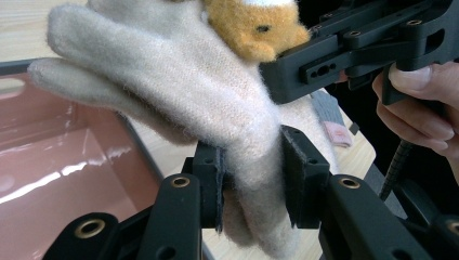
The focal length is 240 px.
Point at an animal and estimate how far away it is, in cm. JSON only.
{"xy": [254, 25], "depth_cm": 10.3}
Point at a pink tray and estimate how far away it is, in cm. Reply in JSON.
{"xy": [60, 157], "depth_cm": 24.7}
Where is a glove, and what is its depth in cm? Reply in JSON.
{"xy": [206, 102], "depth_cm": 10.0}
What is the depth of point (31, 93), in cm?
21.6
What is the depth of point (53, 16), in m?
0.097
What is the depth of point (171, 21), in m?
0.103
